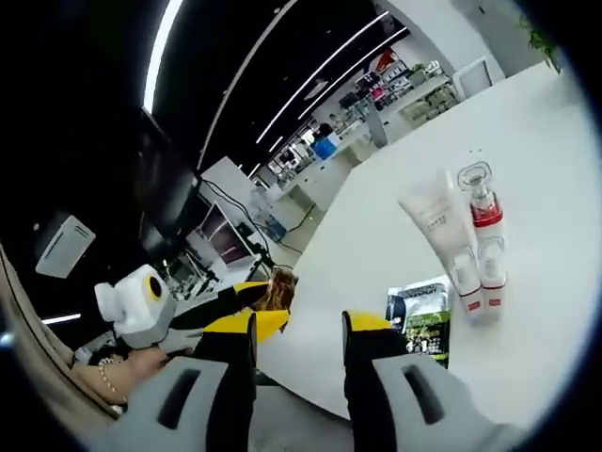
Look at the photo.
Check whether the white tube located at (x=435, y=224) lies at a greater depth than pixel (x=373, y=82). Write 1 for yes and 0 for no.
0

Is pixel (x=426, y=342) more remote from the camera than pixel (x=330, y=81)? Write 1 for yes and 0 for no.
0

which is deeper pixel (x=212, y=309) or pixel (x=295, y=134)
pixel (x=295, y=134)

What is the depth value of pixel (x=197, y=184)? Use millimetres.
494 mm

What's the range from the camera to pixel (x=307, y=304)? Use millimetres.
493 mm

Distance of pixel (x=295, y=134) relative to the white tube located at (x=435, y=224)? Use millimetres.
5709 mm

